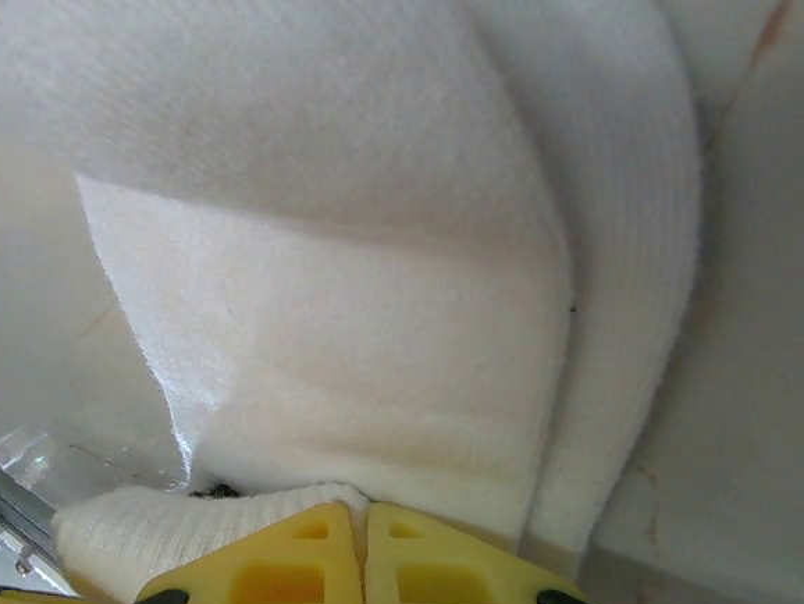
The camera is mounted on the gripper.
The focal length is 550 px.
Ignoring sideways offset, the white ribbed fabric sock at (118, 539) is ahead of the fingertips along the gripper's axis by 0.2 inches.
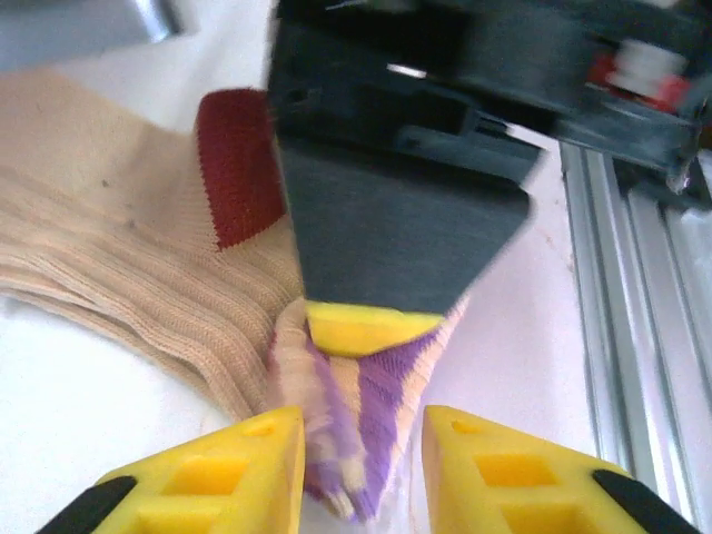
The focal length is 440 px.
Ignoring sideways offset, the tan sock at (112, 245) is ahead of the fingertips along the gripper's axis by 2.3 inches.
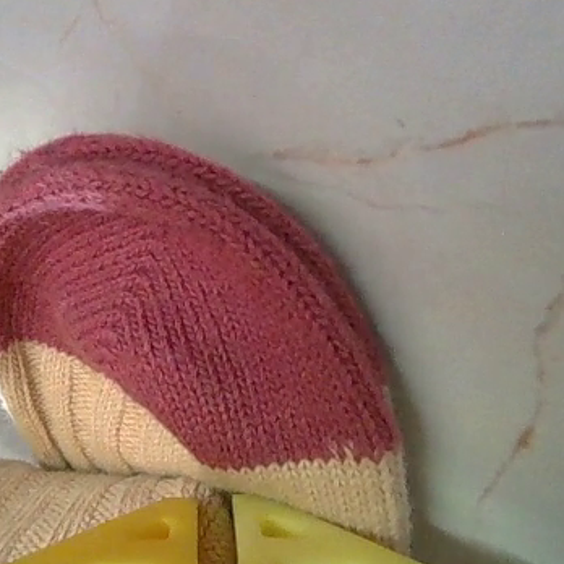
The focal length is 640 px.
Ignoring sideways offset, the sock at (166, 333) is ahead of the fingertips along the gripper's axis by 0.3 inches.
